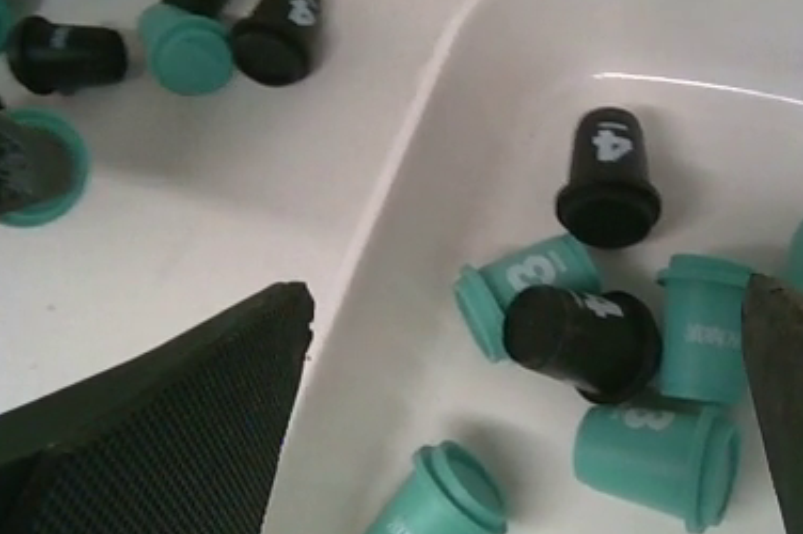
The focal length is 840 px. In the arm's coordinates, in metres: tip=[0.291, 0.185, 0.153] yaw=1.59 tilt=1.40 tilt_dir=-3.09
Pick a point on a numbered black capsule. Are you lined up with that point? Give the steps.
Numbered black capsule: pixel (607, 203)
Going straight down, the gripper lands at: (600, 458)
Gap right in the image ≈ 0.009 m
Gap up in the image ≈ 0.082 m
Image right, in the arm's axes = (cos(yaw), sin(yaw)) = (cos(1.59), sin(1.59)) = (-0.019, 1.000)
Image up, in the arm's axes = (-sin(yaw), cos(yaw)) = (-1.000, -0.019)
Move = gap right × image right + gap up × image up = 0.009 × (-0.019, 1.000) + 0.082 × (-1.000, -0.019) = (-0.082, 0.007) m
Goal = tip + move = (0.291, 0.185) + (-0.082, 0.007) = (0.209, 0.192) m
Distance to move = √((-0.082)² + 0.007²) = 0.082 m
Lined up (within 0.02 m)? 0.082 ≥ 0.02, so no
